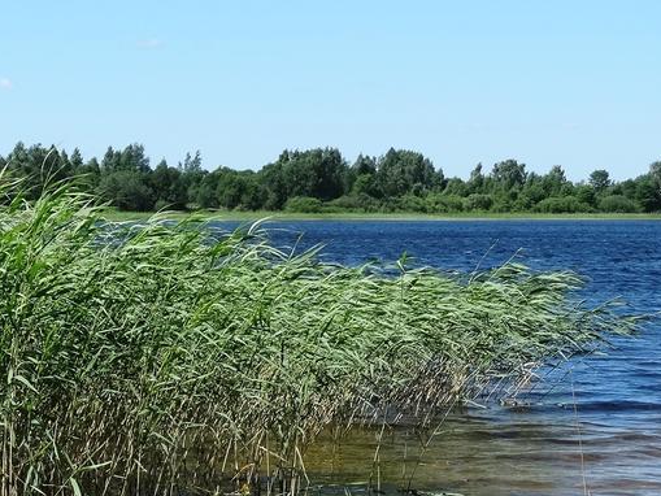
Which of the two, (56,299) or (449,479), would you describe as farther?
(449,479)

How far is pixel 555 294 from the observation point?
2192 centimetres

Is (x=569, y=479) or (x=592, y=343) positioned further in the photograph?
(x=592, y=343)

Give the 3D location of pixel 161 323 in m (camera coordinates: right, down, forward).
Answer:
(-1.38, 0.62, 11.56)

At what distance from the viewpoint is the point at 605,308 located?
23957 millimetres

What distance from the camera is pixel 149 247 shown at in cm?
1196

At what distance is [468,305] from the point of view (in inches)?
746

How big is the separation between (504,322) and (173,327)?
9.24 m

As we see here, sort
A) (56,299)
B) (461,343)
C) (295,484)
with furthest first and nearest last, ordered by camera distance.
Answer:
(461,343)
(295,484)
(56,299)

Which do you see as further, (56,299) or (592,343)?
(592,343)

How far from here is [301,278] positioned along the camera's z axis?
17.0 metres

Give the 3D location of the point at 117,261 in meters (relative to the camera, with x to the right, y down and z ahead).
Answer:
(-1.71, 0.11, 11.32)

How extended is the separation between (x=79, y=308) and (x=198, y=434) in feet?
10.3

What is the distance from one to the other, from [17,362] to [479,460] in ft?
27.8

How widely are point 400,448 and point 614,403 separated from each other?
6.16 metres

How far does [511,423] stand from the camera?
20.0m

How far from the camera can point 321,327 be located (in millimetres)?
14753

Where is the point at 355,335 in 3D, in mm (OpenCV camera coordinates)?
(274, 981, 15852)

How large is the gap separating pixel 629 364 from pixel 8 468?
65.3ft

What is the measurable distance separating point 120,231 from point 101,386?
1702 mm

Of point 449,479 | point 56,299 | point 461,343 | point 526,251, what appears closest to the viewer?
point 56,299

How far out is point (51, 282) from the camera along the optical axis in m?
10.3

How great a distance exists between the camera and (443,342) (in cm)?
1837
